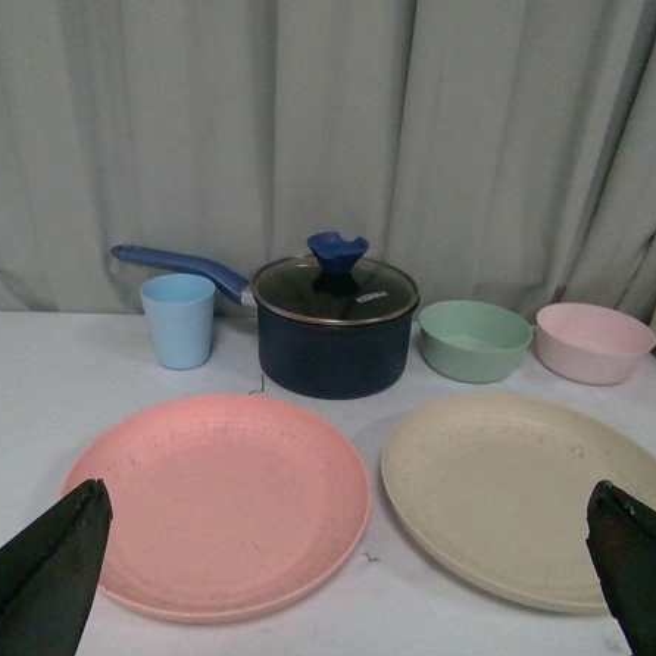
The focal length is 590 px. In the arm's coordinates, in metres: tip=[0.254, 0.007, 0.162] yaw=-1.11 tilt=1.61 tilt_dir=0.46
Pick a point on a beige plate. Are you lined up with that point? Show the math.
Beige plate: pixel (492, 477)
Spot straight below the gripper: below the image
Gap right in the image ≈ 0.170 m
Gap up in the image ≈ 0.301 m
Image right, in the arm's axes = (cos(yaw), sin(yaw)) = (cos(-1.11), sin(-1.11)) = (0.445, -0.896)
Image up, in the arm's axes = (-sin(yaw), cos(yaw)) = (0.896, 0.445)
Move = gap right * image right + gap up * image up = 0.170 * (0.445, -0.896) + 0.301 * (0.896, 0.445) = (0.345, -0.018) m
Target = tip + move = (0.254, 0.007) + (0.345, -0.018) = (0.599, -0.011) m
Length of the move = sqrt(0.345^2 + (-0.018)^2) = 0.345 m
Lined up (within 0.02 m)? 0.345 >= 0.02, so no
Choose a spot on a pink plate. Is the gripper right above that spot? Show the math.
Pink plate: pixel (240, 492)
Spot straight below the gripper: below the image
Gap right in the image ≈ -0.034 m
Gap up in the image ≈ 0.280 m
Image right, in the arm's axes = (cos(yaw), sin(yaw)) = (cos(-1.11), sin(-1.11)) = (0.445, -0.896)
Image up, in the arm's axes = (-sin(yaw), cos(yaw)) = (0.896, 0.445)
Move = gap right * image right + gap up * image up = -0.034 * (0.445, -0.896) + 0.280 * (0.896, 0.445) = (0.236, 0.155) m
Target = tip + move = (0.254, 0.007) + (0.236, 0.155) = (0.490, 0.162) m
Length of the move = sqrt(0.236^2 + 0.155^2) = 0.282 m
Lined up (within 0.02 m)? 0.282 >= 0.02, so no
